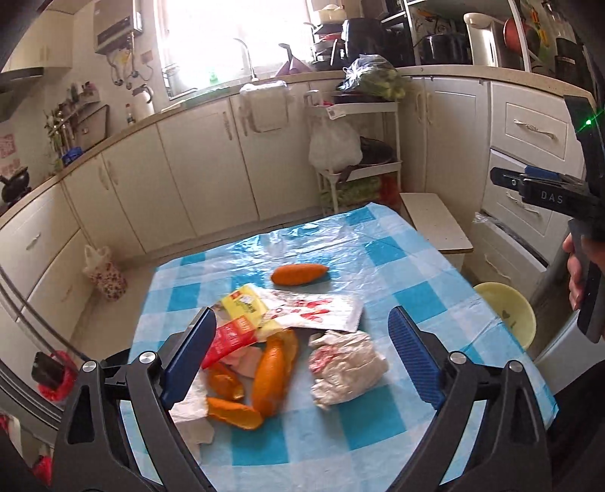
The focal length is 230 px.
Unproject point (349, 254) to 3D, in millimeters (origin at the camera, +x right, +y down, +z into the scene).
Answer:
(78, 13, 366)

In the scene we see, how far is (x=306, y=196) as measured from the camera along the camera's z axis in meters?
1.203

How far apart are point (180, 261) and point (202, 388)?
0.287 m

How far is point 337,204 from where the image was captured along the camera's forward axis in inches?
39.31

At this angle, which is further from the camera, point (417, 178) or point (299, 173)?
point (299, 173)

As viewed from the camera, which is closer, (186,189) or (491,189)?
(491,189)

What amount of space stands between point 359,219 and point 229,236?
963mm

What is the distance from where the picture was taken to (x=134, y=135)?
818 mm

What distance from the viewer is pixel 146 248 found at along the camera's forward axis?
1165 millimetres

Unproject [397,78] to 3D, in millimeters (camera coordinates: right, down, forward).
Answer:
(372, -644, 673)

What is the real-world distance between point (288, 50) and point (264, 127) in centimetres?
76.6

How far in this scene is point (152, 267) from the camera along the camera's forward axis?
1191 mm

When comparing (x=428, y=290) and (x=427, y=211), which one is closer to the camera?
(x=428, y=290)

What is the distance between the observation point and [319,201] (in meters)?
1.228

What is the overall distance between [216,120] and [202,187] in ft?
1.109

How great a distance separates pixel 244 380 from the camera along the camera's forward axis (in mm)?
221

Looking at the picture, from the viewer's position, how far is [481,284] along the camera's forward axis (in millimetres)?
449

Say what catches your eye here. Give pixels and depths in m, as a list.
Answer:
- crumpled wrapper (346, 369): 0.187 m
